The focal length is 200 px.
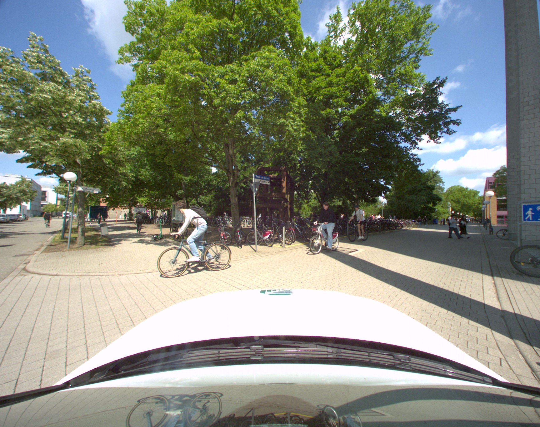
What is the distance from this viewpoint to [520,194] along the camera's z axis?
8992 mm

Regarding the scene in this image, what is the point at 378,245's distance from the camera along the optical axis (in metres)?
9.37

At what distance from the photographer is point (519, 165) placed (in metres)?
9.02

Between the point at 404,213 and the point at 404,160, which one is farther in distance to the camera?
the point at 404,213

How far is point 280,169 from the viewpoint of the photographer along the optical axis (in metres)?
14.5

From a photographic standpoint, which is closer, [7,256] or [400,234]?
[7,256]

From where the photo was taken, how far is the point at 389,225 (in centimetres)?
1968

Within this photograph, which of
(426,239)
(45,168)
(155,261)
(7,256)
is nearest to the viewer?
(155,261)

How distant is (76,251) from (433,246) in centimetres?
1509

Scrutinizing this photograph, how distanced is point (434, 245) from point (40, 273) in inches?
571

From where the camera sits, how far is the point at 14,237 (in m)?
12.7

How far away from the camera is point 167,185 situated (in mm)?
17303

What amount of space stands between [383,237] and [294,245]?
688cm

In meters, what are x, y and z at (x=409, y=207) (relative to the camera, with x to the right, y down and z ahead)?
(27.45, -0.88, 40.82)

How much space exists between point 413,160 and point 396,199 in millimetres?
28846

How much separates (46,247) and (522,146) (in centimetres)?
2100

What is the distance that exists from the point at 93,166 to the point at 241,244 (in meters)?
8.66

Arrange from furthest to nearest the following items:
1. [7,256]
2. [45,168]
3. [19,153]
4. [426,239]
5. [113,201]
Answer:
[113,201], [45,168], [19,153], [426,239], [7,256]

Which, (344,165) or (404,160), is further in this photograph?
(404,160)

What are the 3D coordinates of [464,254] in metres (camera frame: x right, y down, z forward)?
(6.99, 1.54, 7.42)

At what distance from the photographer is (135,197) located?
142 ft

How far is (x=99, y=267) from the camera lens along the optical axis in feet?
18.0

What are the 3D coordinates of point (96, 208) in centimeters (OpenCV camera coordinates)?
(-3391, -68, 3862)
